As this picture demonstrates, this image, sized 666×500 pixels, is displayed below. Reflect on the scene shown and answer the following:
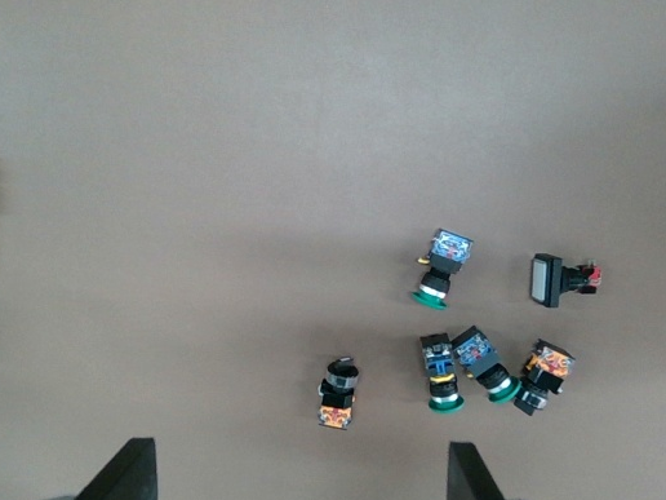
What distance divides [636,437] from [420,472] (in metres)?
0.244

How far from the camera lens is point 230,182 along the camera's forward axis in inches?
20.99

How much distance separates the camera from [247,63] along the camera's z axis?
1.677ft

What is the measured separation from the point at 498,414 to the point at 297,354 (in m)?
0.235

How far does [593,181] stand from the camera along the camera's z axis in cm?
49.7

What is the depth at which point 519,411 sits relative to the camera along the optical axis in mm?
545

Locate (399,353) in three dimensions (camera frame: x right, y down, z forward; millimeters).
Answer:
(73, 114, 546)

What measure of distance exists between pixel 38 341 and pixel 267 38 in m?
0.435

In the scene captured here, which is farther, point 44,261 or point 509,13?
point 44,261

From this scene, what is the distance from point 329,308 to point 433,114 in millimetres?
228

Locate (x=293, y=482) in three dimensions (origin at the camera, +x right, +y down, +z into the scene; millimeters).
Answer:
(-47, 279, 587)

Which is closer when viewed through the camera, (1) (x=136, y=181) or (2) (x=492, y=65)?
(2) (x=492, y=65)

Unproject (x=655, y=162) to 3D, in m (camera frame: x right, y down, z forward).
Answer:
(0.318, -0.087, 0.488)

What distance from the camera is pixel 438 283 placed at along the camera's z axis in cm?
50.4

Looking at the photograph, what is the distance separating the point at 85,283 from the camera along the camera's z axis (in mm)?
568

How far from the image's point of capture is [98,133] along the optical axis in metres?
0.538

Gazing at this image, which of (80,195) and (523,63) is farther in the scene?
(80,195)

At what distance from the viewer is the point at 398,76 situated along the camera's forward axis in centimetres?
49.9

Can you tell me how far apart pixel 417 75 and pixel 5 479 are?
0.694 m

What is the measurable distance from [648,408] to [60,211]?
2.243 ft

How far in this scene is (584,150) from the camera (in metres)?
0.493
